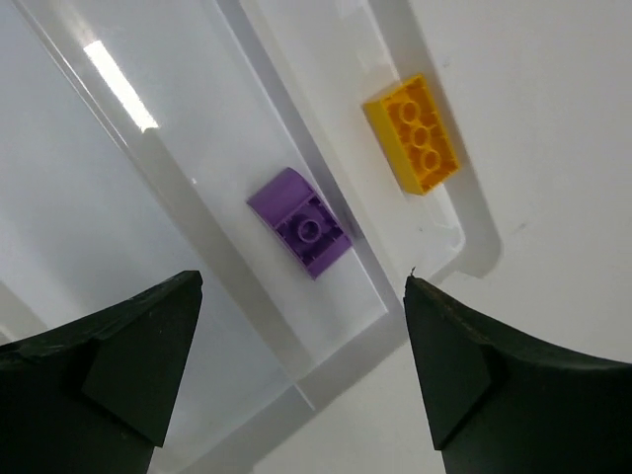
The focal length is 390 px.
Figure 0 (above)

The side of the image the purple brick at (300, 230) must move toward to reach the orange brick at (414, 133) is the right.
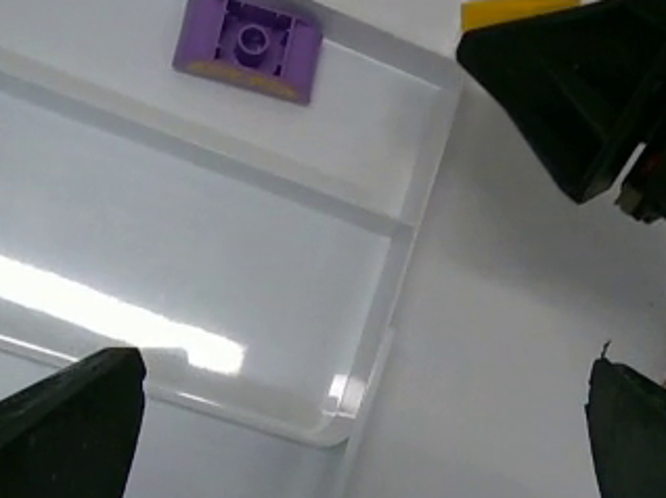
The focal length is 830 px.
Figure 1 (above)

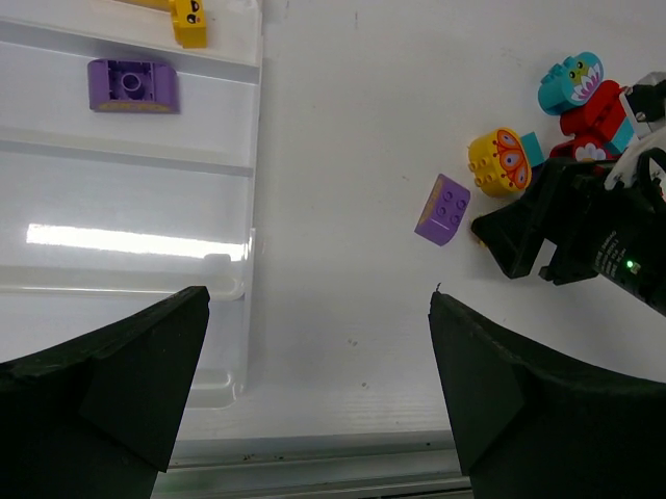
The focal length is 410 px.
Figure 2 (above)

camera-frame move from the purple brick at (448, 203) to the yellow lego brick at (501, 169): 5 centimeters to the right, 3 centimeters up and 0 centimeters forward
